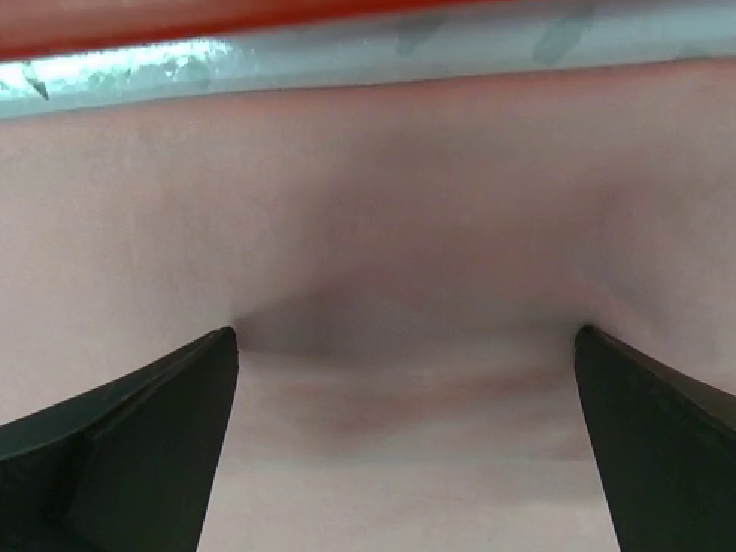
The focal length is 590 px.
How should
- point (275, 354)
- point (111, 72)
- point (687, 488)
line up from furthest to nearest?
point (275, 354) → point (111, 72) → point (687, 488)

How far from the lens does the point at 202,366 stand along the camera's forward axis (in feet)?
0.420

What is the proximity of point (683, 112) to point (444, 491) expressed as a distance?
120 mm

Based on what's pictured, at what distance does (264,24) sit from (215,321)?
0.249ft

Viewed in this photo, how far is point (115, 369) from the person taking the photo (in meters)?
0.170

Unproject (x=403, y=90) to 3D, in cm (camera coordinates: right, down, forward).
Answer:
(0.8, -4.1, 13.0)

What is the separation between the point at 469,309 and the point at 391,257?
24mm

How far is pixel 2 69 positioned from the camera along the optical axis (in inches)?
5.53

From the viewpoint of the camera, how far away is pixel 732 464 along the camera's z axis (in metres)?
0.075

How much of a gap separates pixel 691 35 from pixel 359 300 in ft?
0.316

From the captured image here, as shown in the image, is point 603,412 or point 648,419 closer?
point 648,419

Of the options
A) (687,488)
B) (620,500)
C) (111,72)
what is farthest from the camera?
(111,72)

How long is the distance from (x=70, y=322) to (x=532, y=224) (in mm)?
126

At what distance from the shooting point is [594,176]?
13.1 cm

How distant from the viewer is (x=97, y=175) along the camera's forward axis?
148 millimetres

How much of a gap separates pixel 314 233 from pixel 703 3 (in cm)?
9.9

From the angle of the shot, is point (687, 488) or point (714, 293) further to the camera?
point (714, 293)

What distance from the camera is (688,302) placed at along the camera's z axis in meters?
0.140

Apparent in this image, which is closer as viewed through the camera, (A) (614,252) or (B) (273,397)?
(A) (614,252)

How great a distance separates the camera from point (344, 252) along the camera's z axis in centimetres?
14.7

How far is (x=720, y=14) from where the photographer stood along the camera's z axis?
115mm

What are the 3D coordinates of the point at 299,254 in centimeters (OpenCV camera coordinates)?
(-1.7, -0.5, 14.9)

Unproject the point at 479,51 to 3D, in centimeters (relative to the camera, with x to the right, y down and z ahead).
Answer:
(2.4, -4.8, 12.5)
